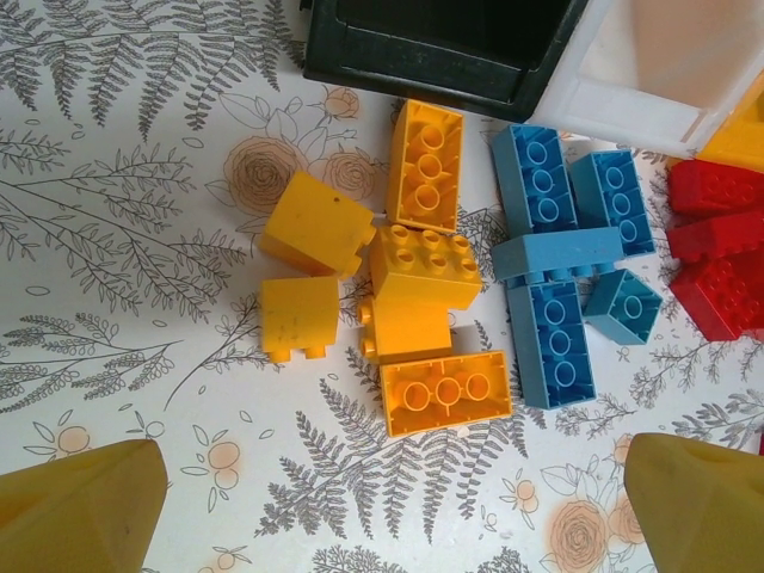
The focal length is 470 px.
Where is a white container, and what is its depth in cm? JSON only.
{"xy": [651, 74], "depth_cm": 31.5}
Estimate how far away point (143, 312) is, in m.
0.198
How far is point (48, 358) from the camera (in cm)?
18.4
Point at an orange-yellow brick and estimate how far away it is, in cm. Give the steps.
Location: (316, 229)
Endpoints: (276, 207), (357, 250)
Apparent size = √((357 - 276)² + (250 - 207)²) = 92 px
Physical size ≈ 3.8 cm
Depth = focal length × physical size / apparent size = 470 × 3.8 / 92 = 19.4 cm
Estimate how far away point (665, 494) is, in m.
0.082
